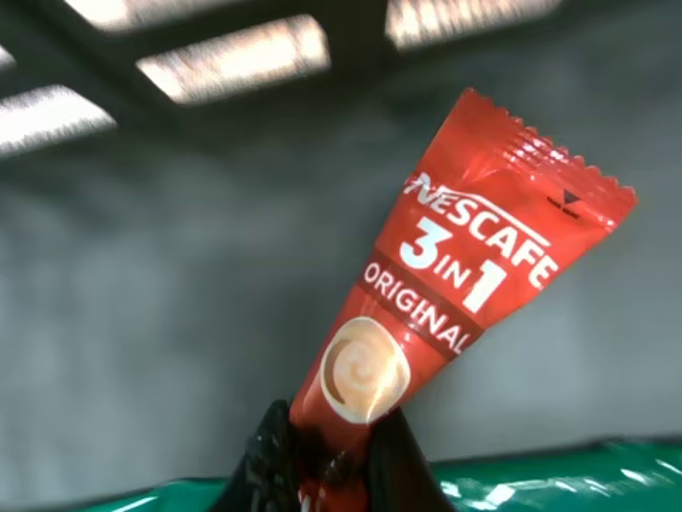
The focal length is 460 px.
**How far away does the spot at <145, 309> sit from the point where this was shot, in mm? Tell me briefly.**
The spot at <145, 309> sits 132 mm from the camera.

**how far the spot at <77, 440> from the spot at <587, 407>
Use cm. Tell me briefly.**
The spot at <77, 440> and the spot at <587, 407> are 15.0 cm apart.

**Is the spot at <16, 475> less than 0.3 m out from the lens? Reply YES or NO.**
YES

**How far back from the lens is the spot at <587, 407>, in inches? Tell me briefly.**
The camera is separated from the spot at <587, 407> by 5.2 in.

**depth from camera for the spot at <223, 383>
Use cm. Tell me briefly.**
Measured from the camera, the spot at <223, 383> is 13.3 cm away.

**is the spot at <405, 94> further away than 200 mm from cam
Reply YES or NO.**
NO

